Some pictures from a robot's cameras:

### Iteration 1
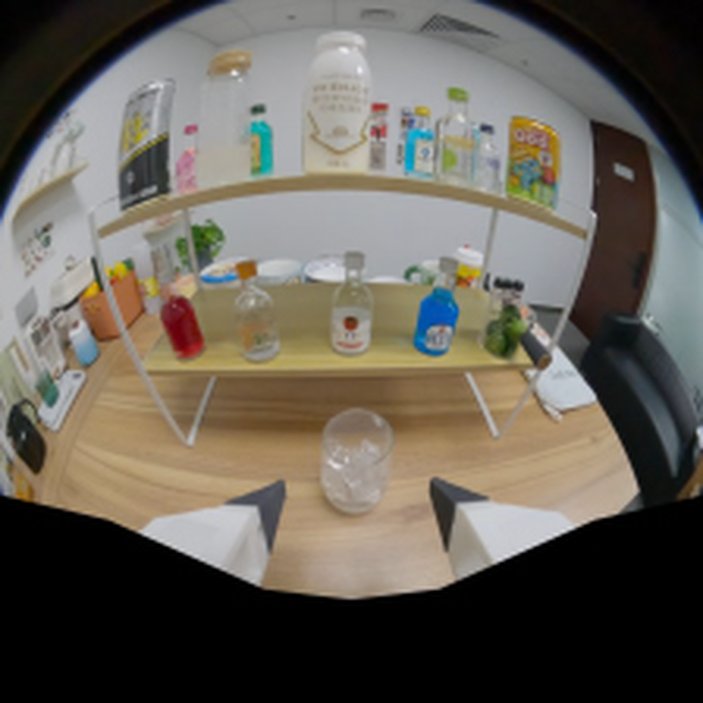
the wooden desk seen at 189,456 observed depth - 33.1cm
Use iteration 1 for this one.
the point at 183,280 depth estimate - 61.6cm
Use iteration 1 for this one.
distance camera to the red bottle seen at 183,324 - 23.5cm

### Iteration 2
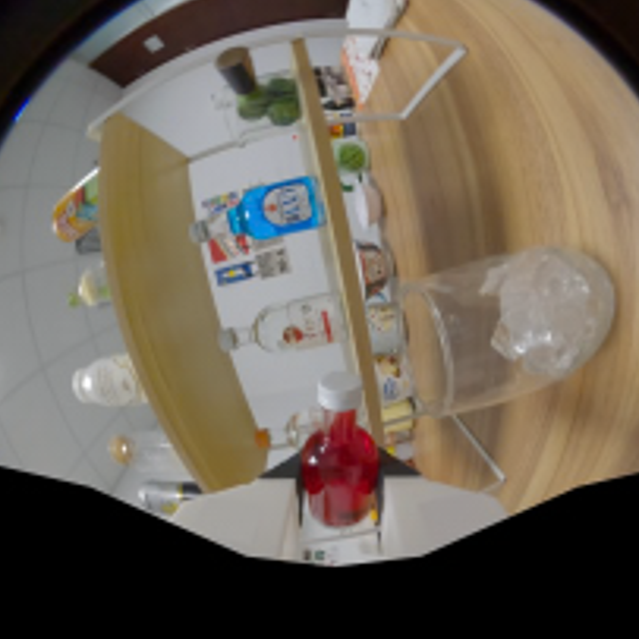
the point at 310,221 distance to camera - 18.0cm
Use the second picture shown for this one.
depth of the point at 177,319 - 25.0cm
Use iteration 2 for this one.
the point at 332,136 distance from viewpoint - 52.9cm
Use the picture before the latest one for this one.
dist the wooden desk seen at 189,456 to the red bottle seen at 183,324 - 21.6cm
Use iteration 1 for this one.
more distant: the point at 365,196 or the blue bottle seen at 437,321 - The point at 365,196
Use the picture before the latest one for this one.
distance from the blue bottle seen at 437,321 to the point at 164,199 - 28.6cm
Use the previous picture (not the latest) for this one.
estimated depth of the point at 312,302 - 36.1cm
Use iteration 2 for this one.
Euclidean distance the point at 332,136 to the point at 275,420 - 176.7cm
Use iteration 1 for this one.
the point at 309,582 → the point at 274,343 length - 26.3cm
